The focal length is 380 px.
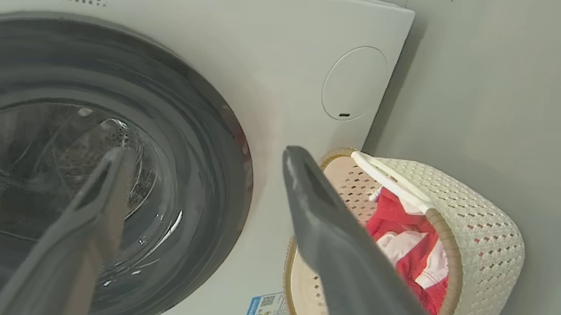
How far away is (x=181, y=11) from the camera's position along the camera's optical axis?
387 millimetres

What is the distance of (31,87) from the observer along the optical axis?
34.7 centimetres

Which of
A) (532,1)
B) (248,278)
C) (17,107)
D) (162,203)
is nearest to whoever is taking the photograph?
(17,107)

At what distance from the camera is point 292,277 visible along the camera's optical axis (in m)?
0.585

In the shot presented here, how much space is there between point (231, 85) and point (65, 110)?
20.0 centimetres

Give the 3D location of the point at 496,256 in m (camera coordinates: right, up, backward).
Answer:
(0.197, -0.092, -0.380)

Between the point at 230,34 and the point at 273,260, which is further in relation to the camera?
the point at 273,260

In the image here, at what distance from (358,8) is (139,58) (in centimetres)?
27.2

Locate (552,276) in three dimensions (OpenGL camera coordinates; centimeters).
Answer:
(26.6, -11.7, -41.1)

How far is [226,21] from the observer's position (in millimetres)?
414

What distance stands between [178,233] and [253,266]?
0.546ft

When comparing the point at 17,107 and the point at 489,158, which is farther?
the point at 489,158

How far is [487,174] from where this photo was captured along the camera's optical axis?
0.465 m

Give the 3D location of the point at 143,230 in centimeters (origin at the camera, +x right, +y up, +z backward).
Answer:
(-20.0, -10.9, -53.3)

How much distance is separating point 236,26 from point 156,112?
0.133m

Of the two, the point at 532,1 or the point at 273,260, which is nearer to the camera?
the point at 532,1

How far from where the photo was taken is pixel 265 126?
501 mm

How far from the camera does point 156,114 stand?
42.2 cm

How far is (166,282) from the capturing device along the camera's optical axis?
547 mm

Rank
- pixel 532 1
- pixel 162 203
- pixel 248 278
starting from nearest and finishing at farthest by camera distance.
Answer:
pixel 532 1 < pixel 162 203 < pixel 248 278

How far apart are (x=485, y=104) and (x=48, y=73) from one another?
18.71 inches

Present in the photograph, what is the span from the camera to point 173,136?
0.445 meters
